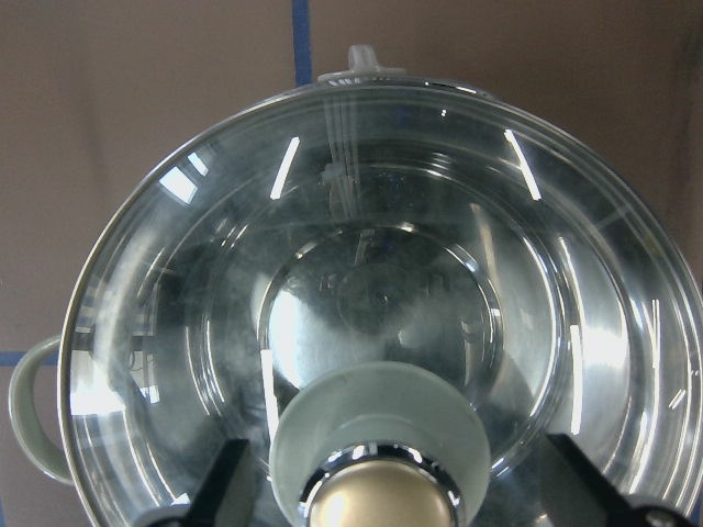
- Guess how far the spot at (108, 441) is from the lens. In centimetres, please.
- 19.5 centimetres
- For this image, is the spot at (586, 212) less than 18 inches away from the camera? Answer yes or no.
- yes
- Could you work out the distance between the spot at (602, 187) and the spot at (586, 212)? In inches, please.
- 0.5 inches
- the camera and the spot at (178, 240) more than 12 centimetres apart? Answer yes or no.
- yes
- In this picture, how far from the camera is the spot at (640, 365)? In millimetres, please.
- 193 millimetres
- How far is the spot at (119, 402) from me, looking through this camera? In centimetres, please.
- 19.9 centimetres
